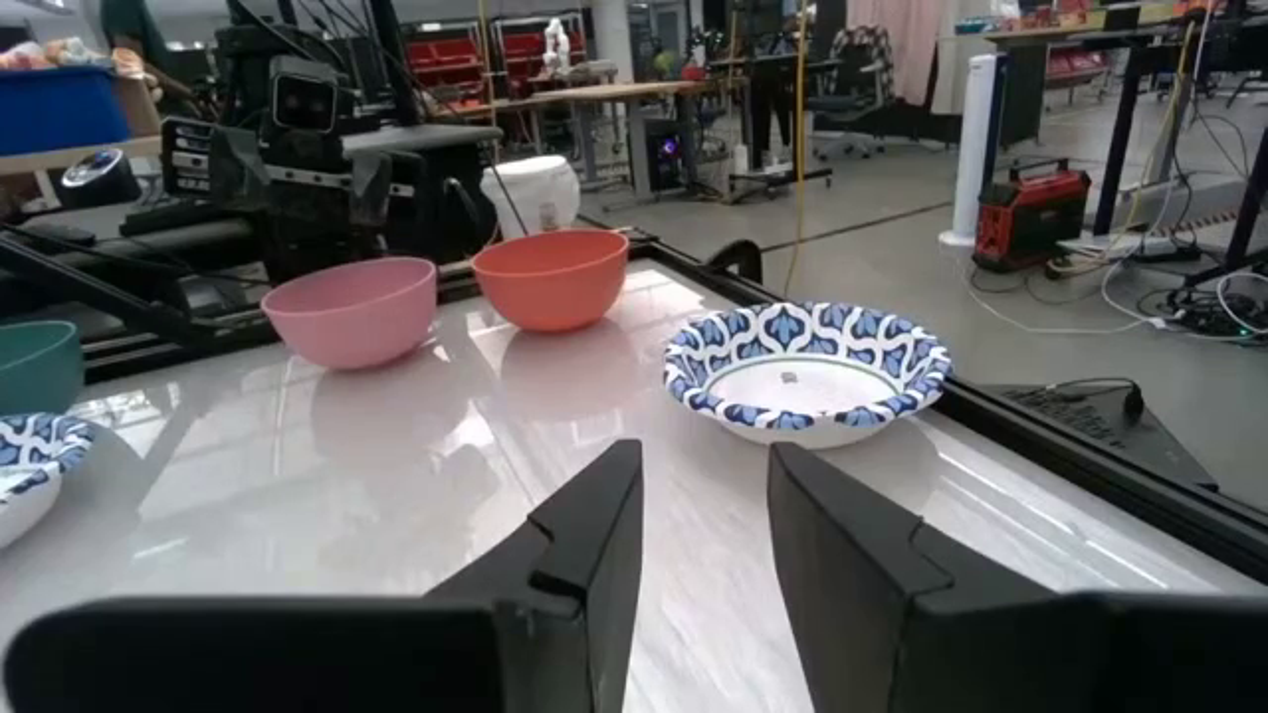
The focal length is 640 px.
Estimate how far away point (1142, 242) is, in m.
2.474
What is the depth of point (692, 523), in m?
0.347
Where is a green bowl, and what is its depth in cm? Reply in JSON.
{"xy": [42, 357], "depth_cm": 52.4}
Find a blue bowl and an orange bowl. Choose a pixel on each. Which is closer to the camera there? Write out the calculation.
Blue bowl: pixel (807, 373), depth: about 46.2 cm
Orange bowl: pixel (551, 274), depth: about 56.8 cm
Compare the depths: 46.2 < 56.8
Answer: blue bowl
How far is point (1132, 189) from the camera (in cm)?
264.6
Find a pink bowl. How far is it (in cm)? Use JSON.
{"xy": [349, 313], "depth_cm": 53.3}
